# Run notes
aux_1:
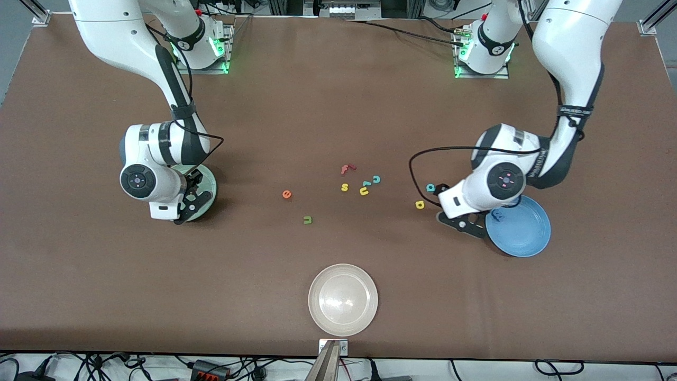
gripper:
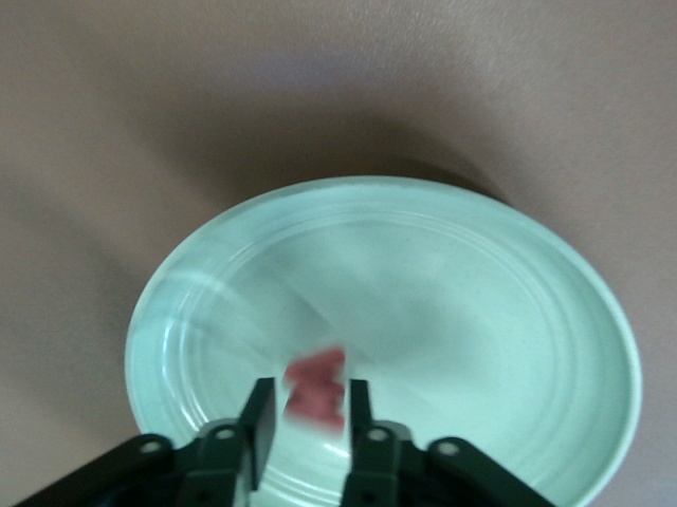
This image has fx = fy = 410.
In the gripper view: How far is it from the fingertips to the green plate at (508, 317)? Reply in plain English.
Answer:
The distance from the fingertips to the green plate at (508, 317) is 8.5 centimetres.
